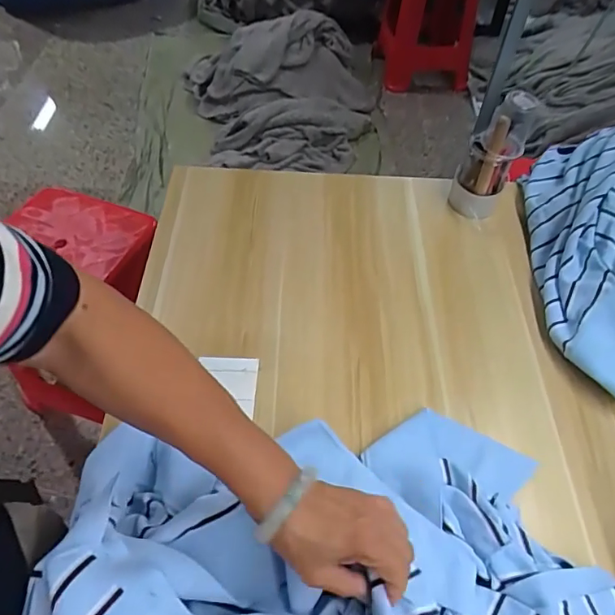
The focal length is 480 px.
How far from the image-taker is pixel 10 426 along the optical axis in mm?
1344

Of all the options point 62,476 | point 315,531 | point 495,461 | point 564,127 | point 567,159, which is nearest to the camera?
point 315,531

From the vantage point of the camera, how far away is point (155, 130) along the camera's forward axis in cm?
208.6

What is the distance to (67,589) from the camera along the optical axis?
34.9cm

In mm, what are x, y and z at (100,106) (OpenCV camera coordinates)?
(-848, -826, 2140)

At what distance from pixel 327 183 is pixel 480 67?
190.7cm

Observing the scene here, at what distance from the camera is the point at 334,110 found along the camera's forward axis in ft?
6.668

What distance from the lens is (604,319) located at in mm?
621

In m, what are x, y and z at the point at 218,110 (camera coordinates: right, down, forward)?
(-0.365, -0.831, 2.143)

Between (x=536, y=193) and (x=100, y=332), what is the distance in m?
0.713

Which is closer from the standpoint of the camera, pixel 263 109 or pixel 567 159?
pixel 567 159

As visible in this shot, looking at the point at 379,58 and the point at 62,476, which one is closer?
the point at 62,476

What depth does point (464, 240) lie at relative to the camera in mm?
804

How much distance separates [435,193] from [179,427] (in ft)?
2.177

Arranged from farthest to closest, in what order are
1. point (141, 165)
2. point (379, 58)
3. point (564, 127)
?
point (379, 58) > point (141, 165) > point (564, 127)

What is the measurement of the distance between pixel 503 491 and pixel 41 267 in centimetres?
48.1

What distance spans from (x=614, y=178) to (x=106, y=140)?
6.352ft

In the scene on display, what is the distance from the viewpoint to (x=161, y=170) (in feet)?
6.248

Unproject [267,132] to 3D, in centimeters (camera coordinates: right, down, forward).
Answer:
(-14.2, -65.8, 189.0)

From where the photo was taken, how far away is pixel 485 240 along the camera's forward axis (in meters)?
0.764

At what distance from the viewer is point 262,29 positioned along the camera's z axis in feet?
7.400

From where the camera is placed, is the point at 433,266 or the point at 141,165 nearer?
the point at 433,266

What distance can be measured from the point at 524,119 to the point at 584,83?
1.413 metres
